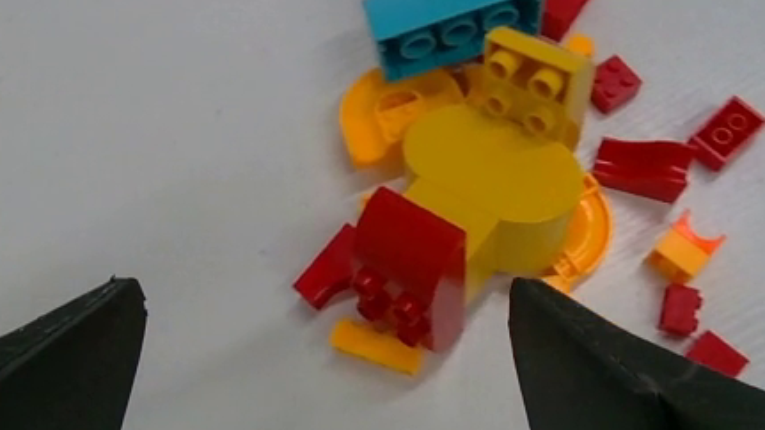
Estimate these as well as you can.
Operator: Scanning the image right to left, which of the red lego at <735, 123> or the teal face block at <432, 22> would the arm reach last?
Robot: the teal face block
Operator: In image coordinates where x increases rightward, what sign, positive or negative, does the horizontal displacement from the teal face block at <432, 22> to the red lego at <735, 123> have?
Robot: positive
